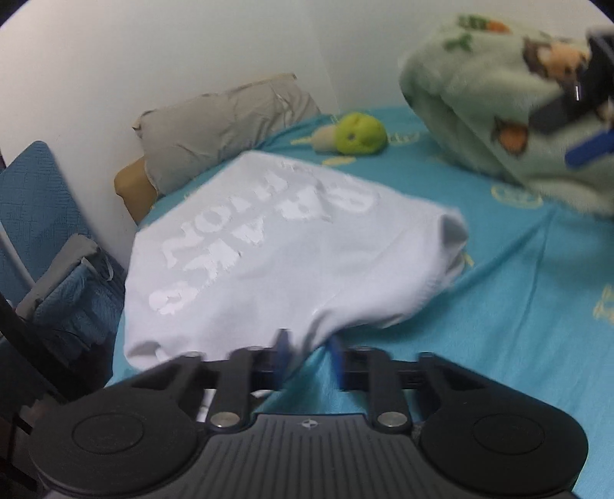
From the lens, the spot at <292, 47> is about 40.6 inches away.
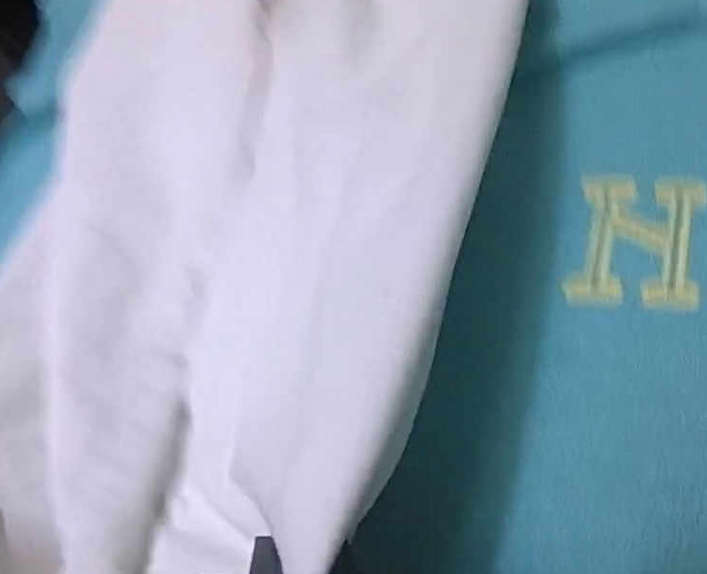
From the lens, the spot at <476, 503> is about 7.8 inches away.
